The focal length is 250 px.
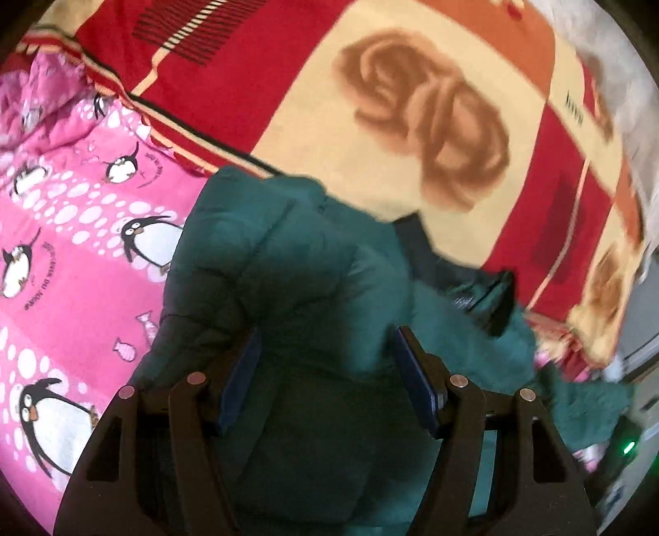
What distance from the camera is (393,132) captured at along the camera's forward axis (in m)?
0.206

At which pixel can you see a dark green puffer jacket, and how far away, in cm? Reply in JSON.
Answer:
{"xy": [288, 268], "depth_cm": 12.2}

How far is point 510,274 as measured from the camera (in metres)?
0.253

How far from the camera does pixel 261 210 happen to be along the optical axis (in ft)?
0.415

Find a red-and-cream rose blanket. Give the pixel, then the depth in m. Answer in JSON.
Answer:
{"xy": [412, 103], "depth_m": 0.196}

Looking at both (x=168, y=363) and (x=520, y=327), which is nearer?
(x=168, y=363)

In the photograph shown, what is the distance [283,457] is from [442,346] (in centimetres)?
10.6

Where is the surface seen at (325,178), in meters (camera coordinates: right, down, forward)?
(-0.001, -0.082, 0.219)

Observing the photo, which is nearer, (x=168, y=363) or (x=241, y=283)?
(x=168, y=363)

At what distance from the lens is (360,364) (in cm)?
11.1

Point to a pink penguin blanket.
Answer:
[61, 247]

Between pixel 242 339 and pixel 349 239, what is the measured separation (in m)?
0.084

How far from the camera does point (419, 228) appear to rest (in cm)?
22.7

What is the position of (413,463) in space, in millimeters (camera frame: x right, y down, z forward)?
(40, 87, 86)

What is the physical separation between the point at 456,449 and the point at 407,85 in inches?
10.67

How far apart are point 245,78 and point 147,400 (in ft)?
0.809

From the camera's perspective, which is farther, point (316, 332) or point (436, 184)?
point (436, 184)

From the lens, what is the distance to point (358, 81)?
189 mm

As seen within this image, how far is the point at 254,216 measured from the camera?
0.123m

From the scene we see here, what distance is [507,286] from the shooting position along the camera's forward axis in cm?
24.8
